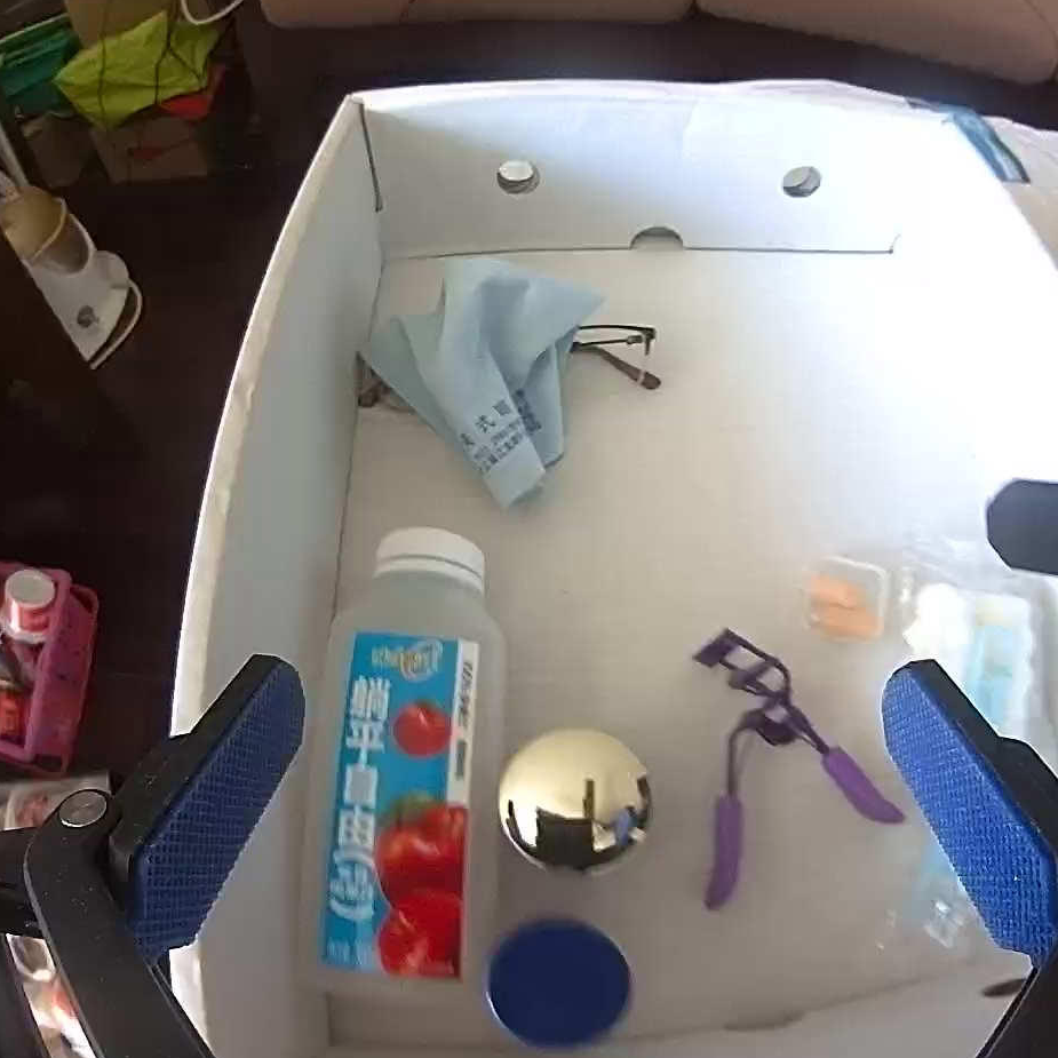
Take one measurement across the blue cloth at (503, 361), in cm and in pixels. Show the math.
Physical span ≈ 9.0 cm
Edges: (433, 428), (583, 287)
Apparent span = √((583 - 433)² + (428 - 287)²) = 206 px
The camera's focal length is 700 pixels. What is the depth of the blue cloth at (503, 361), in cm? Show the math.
Depth = focal length · physical span / apparent span = 700 · 9.0 / 206 = 30.6 cm
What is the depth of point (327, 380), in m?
0.27
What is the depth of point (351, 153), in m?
0.29
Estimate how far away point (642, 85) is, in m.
0.31
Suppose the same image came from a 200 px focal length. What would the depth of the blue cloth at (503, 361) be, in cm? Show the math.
Depth = focal length · physical span / apparent span = 200 · 9.0 / 206 = 8.7 cm
